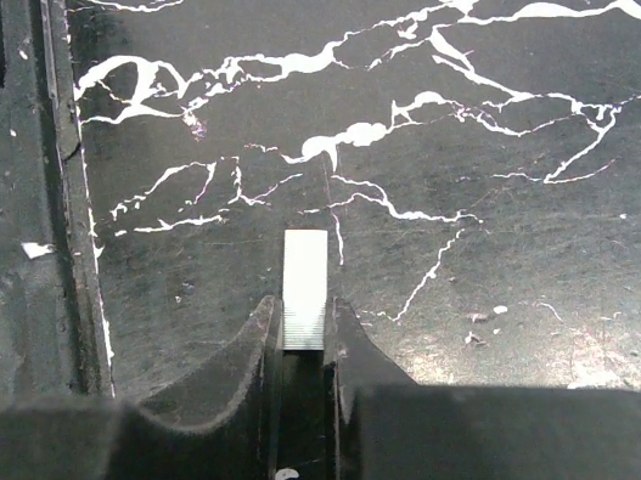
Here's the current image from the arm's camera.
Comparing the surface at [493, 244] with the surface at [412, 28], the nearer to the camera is the surface at [493, 244].
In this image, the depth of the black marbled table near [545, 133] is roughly 17.5 cm.
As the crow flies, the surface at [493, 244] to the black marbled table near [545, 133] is 4.5 cm.
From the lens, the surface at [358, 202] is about 16.6 cm away.
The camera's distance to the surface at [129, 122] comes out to 17.5 cm.
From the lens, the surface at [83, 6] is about 19.0 cm away.
